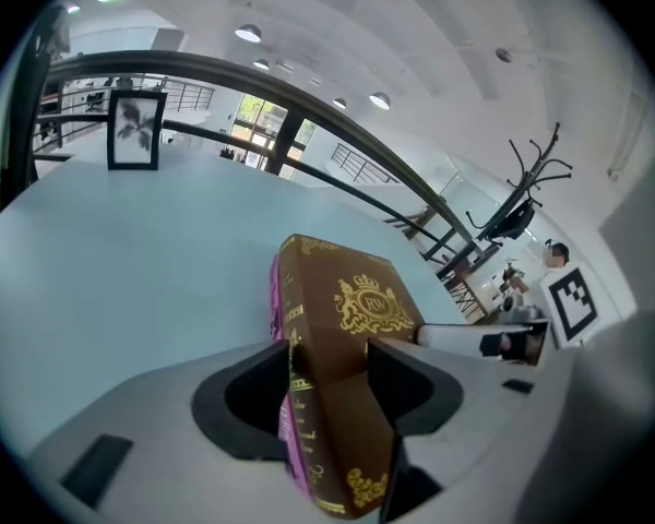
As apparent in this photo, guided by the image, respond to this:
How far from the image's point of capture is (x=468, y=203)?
10.875ft

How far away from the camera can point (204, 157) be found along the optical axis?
12.96 inches

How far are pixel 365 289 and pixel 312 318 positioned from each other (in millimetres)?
53

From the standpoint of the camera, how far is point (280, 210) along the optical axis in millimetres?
336

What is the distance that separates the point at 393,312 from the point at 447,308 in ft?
1.49

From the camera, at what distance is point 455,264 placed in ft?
2.47

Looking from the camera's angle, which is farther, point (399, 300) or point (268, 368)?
point (399, 300)

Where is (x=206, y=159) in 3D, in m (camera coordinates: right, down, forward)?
(-0.314, -0.265, 0.328)

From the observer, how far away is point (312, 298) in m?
0.12

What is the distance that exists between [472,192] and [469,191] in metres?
0.07

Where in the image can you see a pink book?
(278, 306)

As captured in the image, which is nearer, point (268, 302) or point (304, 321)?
point (304, 321)

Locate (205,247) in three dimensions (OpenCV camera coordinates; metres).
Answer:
(-0.160, -0.019, 0.186)

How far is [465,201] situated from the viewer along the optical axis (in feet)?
11.08

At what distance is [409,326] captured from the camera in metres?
0.14

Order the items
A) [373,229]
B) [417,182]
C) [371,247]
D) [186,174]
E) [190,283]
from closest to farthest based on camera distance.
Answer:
[190,283]
[186,174]
[371,247]
[373,229]
[417,182]

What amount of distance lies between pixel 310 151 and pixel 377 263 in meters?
7.08

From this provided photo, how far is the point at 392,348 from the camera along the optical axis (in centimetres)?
7.5
